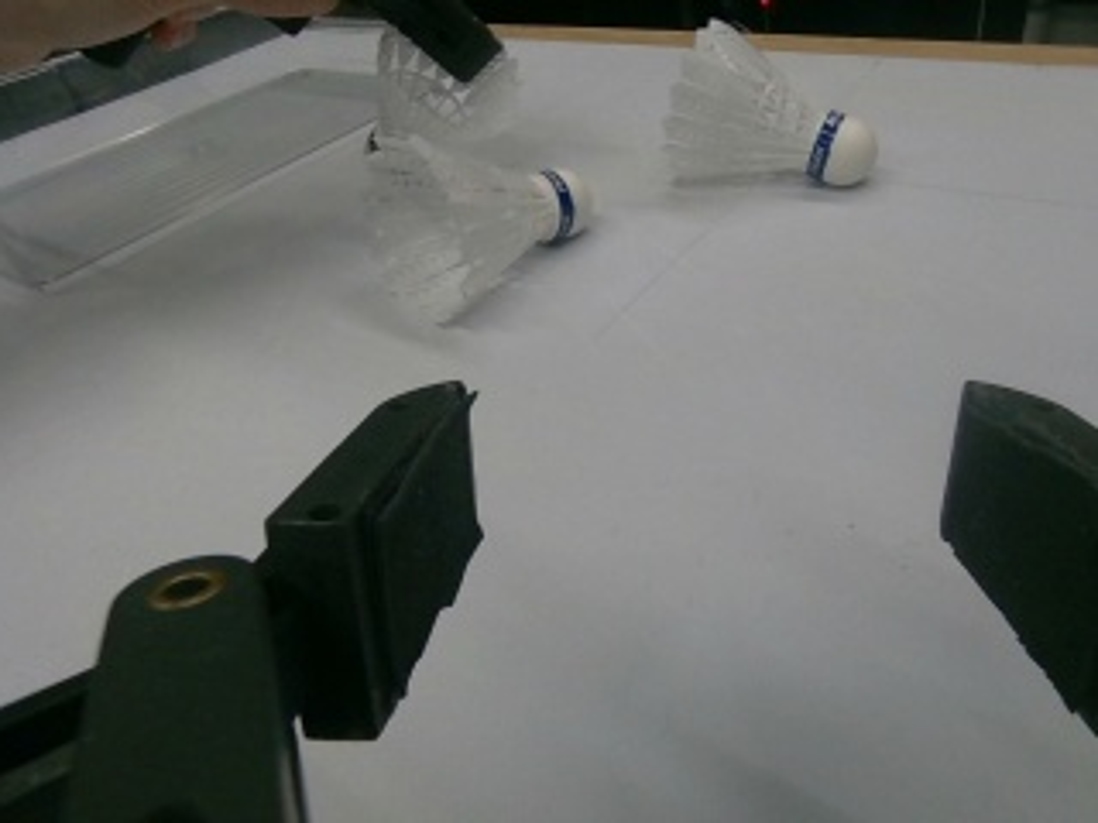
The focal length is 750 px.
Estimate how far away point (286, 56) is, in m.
0.57
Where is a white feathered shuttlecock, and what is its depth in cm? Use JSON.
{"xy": [461, 210], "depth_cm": 25.2}
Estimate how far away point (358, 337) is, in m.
0.26
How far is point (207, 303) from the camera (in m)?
0.29
